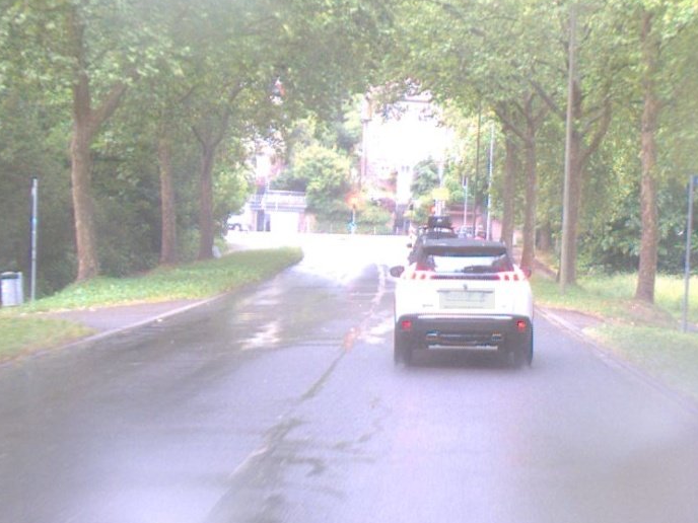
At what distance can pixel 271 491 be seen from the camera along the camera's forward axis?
10082 mm

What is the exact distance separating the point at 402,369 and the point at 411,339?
0.67m

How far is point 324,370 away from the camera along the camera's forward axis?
1901 cm

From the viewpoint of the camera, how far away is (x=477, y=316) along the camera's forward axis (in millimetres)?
19652

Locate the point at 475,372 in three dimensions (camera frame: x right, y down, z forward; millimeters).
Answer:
(1505, 1265, 19451)

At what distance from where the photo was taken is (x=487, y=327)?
19677 millimetres

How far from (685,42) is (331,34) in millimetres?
12429

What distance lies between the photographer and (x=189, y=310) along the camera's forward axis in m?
34.0

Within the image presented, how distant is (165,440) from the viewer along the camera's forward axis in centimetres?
1243

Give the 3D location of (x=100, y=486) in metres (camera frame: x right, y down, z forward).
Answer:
(-1.50, 1.31, 10.22)

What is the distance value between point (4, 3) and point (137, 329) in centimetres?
1991

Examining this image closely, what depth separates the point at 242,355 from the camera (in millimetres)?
21427

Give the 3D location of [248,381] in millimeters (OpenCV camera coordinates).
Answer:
(-1058, 1224, 17657)

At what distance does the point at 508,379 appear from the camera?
1965 cm

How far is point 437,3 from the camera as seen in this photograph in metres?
51.9
